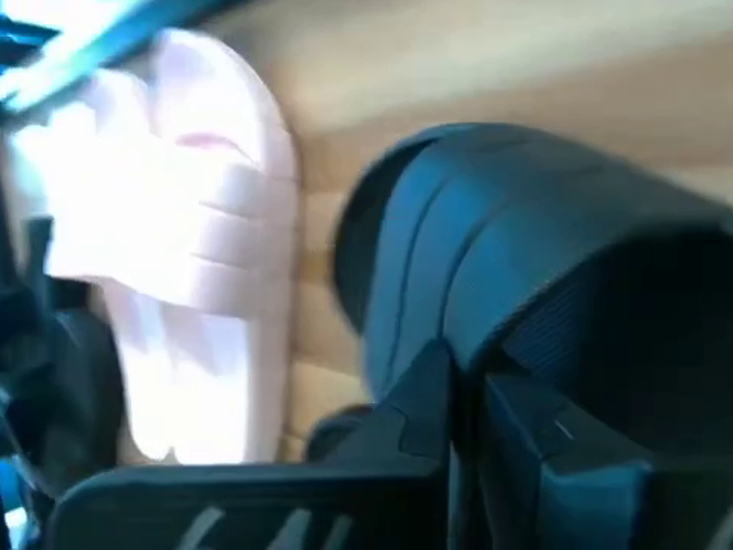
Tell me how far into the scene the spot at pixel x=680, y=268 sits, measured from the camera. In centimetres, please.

13.3cm

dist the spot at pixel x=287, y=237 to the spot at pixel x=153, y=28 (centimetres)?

17.3cm

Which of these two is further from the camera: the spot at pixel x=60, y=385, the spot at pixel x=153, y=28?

the spot at pixel x=60, y=385

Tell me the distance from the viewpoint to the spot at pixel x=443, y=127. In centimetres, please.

17.6cm

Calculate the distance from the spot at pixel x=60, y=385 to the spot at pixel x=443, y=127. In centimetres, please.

48.5cm

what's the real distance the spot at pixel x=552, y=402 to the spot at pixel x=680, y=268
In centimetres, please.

9.0cm

